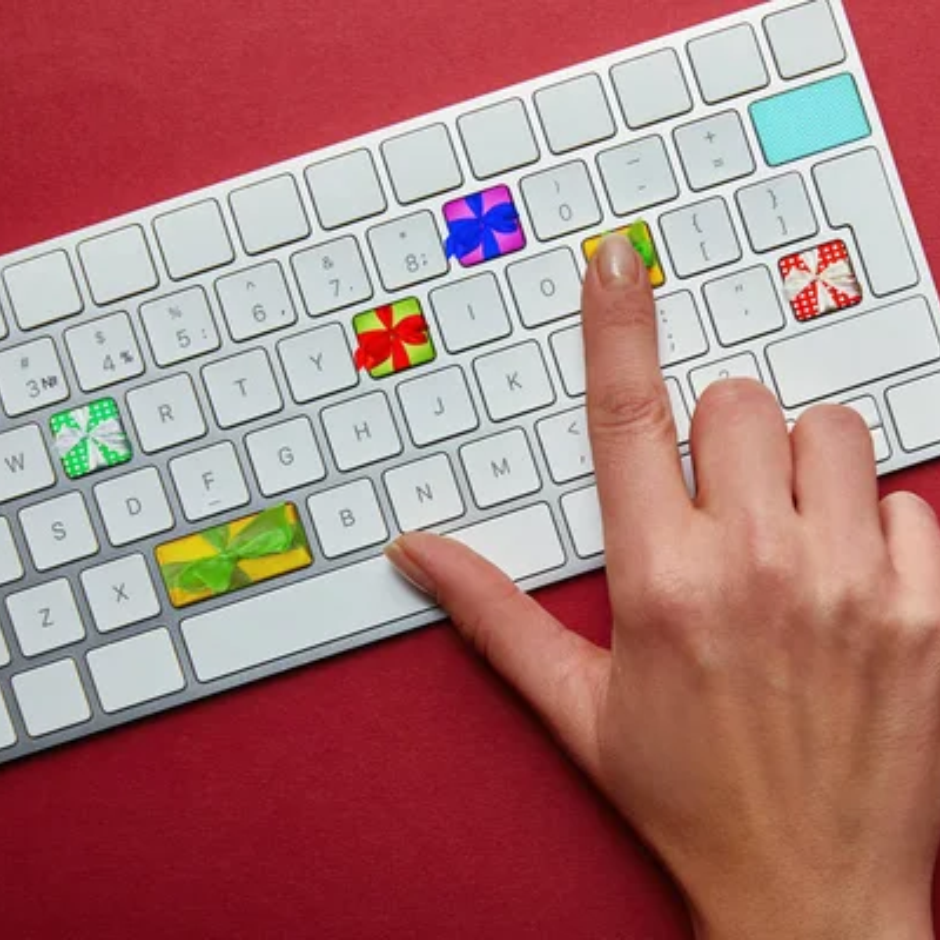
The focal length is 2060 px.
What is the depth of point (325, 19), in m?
0.522
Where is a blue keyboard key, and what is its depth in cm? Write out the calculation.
Location: (809, 121)
Edge pixels: (757, 137), (861, 104)
Size in pixels = sqrt((861 - 757)**2 + (137 - 104)**2) = 109 px
True size ~ 2.6 cm
Depth = focal length * true size / size in pixels = 2060 * 2.6 / 109 = 49.1 cm
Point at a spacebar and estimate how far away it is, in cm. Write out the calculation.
Location: (353, 600)
Edge pixels: (189, 652), (555, 534)
Size in pixels = sqrt((555 - 189)**2 + (652 - 534)**2) = 385 px
True size ~ 9.3 cm
Depth = focal length * true size / size in pixels = 2060 * 9.3 / 385 = 49.8 cm
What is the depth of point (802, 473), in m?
0.486
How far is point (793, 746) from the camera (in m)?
0.480
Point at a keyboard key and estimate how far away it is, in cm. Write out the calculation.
Location: (854, 351)
Edge pixels: (776, 377), (934, 327)
Size in pixels = sqrt((934 - 776)**2 + (377 - 327)**2) = 166 px
True size ~ 4.0 cm
Depth = focal length * true size / size in pixels = 2060 * 4.0 / 166 = 49.6 cm
